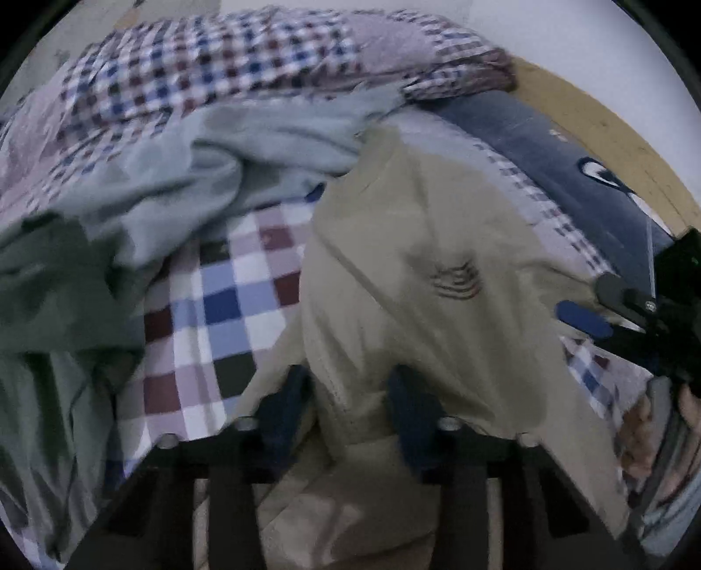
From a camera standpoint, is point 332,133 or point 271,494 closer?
point 271,494

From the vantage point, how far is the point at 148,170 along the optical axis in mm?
152

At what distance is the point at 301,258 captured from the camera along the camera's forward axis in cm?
19.7

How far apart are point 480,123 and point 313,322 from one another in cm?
83.3

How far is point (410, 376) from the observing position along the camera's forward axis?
0.108 metres

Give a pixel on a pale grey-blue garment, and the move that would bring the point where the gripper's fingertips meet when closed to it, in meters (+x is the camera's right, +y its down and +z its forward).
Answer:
(197, 162), offset (-0.111, -0.141, 0.032)

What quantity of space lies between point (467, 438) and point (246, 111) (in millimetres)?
355

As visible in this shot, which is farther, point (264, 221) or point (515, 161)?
point (515, 161)

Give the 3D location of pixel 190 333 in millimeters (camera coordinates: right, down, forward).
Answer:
(-95, 19, 148)

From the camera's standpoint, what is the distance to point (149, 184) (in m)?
0.147

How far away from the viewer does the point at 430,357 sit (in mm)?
145

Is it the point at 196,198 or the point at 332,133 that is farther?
the point at 332,133

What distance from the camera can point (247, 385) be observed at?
0.451 ft

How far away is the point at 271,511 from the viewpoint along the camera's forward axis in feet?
0.316

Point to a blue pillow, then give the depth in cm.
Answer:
(548, 149), 46.9 cm

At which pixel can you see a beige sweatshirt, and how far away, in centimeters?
(416, 272), 19.0 centimeters

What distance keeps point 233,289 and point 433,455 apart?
0.155 m

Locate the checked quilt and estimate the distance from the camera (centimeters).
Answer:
[228, 298], 16.7 centimeters

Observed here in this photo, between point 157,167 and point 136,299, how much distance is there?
10.6 centimetres

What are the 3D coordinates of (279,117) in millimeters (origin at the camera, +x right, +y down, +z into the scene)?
(-82, -233, 274)

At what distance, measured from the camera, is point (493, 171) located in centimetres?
46.2
